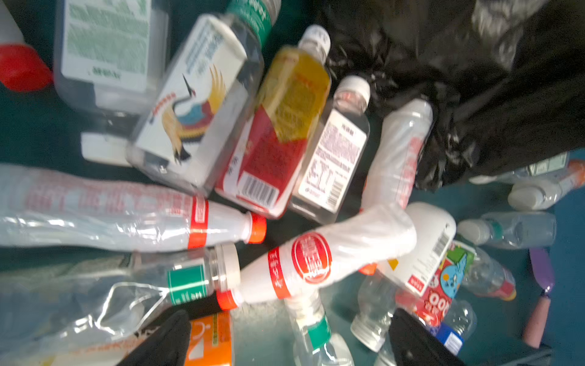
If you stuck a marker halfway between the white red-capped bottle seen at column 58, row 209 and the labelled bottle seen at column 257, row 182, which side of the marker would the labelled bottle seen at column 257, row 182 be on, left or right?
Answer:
Right.
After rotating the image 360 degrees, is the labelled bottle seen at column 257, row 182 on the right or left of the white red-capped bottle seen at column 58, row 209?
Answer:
Right.
